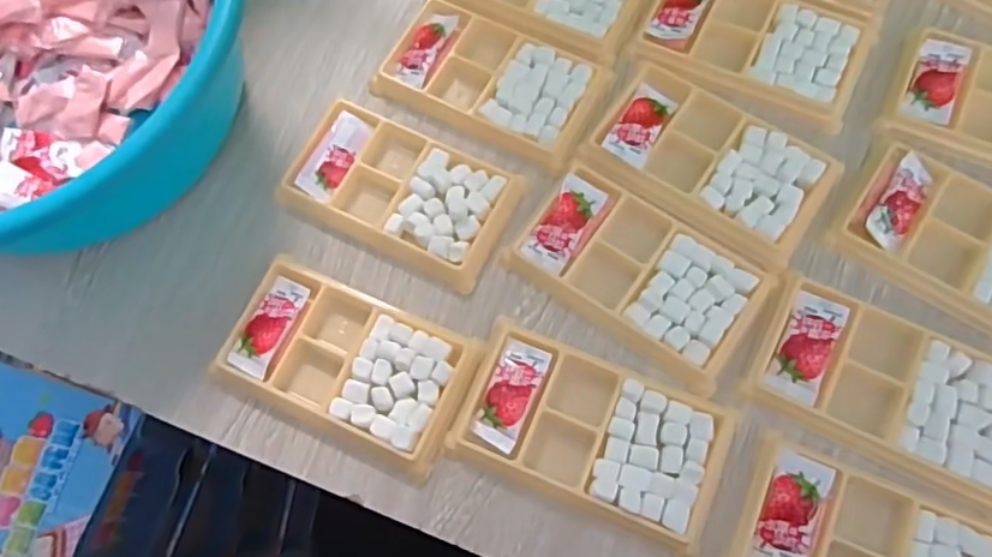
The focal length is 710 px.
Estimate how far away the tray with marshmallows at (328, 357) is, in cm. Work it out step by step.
Edge pixels: (243, 310), (456, 415)
True size ≈ 13.2 cm
Apparent size = √((456 − 243)² + (415 − 310)²) = 237 px
Depth = focal length × true size ÷ apparent size = 710 × 13.2 ÷ 237 = 39.5 cm
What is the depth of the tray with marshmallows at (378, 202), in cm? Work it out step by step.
Edge pixels: (303, 147), (497, 242)
True size ≈ 13.0 cm
Apparent size = √((497 − 303)² + (242 − 147)²) = 216 px
Depth = focal length × true size ÷ apparent size = 710 × 13.0 ÷ 216 = 42.7 cm
